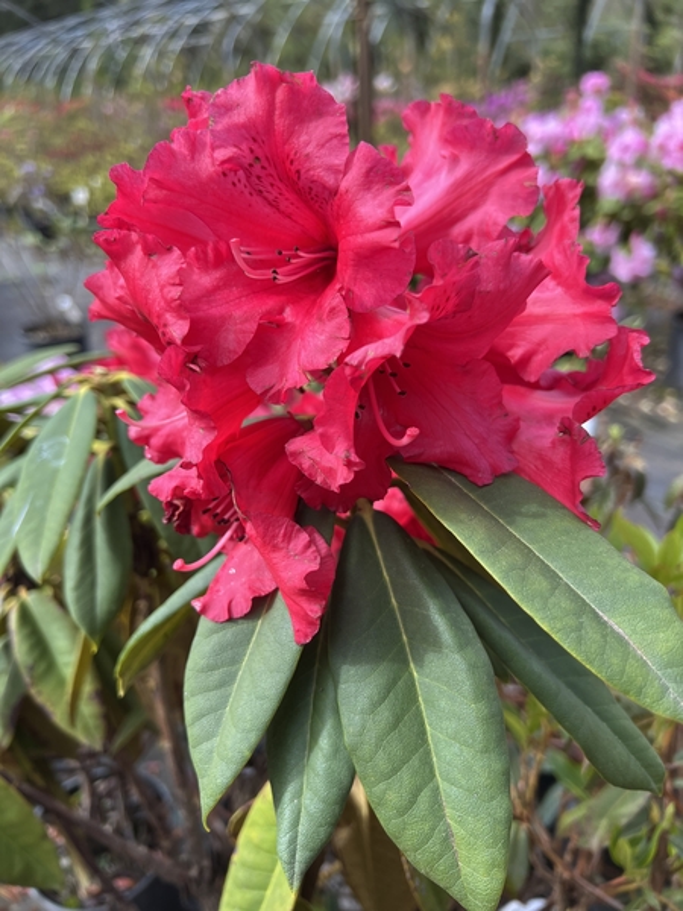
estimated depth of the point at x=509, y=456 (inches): 13.2
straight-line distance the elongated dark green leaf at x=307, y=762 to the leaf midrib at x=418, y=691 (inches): 1.6
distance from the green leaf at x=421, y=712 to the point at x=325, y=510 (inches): 2.7
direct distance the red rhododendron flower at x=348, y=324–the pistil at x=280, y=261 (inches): 1.7
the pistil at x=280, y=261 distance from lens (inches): 13.6
